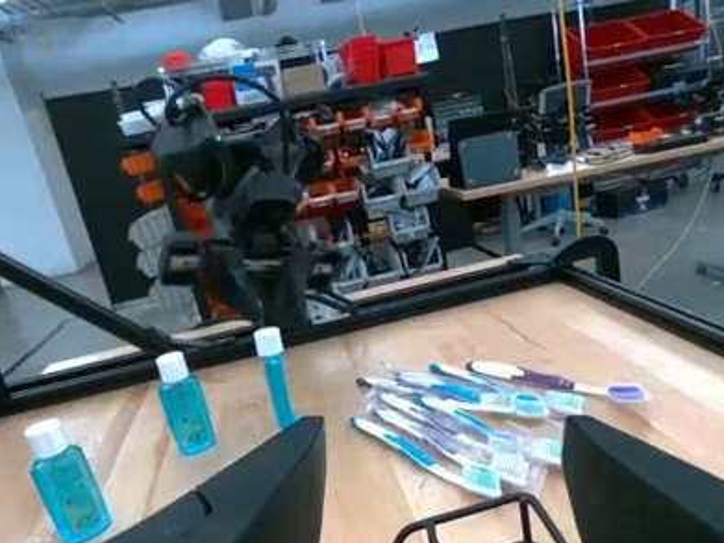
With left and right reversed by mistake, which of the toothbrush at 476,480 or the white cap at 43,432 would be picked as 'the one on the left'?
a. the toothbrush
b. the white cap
a
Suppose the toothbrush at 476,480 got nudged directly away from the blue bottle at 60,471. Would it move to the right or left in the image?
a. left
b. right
b
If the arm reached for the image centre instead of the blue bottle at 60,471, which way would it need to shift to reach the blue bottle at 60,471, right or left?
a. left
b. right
a
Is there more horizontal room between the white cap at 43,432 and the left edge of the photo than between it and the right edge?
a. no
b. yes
a
